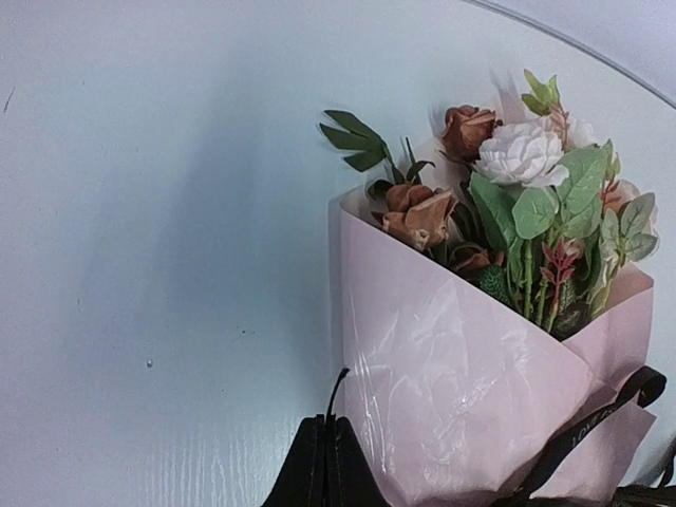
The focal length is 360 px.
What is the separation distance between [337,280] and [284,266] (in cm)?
3.3

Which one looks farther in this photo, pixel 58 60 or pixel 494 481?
pixel 58 60

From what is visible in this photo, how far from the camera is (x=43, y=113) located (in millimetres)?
209

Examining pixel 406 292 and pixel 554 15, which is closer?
pixel 406 292

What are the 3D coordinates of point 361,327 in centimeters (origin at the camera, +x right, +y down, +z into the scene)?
(1.7, 4.3, 18.6)

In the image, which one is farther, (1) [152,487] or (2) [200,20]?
(2) [200,20]

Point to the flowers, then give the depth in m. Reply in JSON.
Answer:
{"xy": [518, 158], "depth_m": 0.186}

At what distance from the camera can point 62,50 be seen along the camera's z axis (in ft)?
0.734

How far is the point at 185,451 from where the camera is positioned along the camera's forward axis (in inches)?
7.07

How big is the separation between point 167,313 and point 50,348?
0.295 feet

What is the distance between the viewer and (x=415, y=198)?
18.7cm

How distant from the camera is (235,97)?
23.4 centimetres

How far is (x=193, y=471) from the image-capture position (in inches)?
6.98

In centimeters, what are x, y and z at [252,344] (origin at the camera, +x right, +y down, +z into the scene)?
(-4.4, 5.7, 20.1)

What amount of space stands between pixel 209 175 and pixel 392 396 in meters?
0.172

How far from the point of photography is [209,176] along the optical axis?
0.718 feet

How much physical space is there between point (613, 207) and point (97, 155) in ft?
1.203

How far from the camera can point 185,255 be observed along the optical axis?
20.6cm
